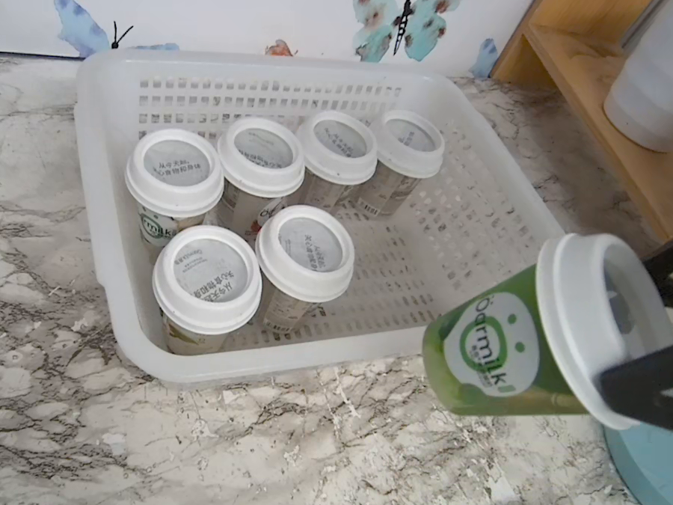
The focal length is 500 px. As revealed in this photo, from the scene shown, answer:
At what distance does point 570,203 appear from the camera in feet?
2.258

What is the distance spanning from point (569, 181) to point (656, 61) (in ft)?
0.463

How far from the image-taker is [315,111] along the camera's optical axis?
0.483 meters

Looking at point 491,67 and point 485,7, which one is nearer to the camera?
point 485,7

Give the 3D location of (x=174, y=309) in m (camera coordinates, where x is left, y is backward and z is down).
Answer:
(0.096, -0.283, 0.032)

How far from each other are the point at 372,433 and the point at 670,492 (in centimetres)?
24.5

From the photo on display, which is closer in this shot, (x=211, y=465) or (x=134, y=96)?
(x=211, y=465)

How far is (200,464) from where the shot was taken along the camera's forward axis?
31.8 centimetres

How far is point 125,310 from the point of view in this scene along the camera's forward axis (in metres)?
0.250

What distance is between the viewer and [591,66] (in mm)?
764

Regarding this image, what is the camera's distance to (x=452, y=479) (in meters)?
0.392

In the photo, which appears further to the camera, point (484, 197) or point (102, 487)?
point (484, 197)

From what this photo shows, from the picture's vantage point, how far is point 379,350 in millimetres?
301

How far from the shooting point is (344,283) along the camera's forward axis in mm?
342

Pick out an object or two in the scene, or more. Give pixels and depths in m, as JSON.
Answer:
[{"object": "green jar", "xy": [490, 350], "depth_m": 0.212}]

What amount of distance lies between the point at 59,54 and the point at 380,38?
0.396 metres

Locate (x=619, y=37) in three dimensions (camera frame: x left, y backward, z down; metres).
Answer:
(-0.374, -0.829, -0.273)

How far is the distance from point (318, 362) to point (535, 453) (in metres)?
0.250
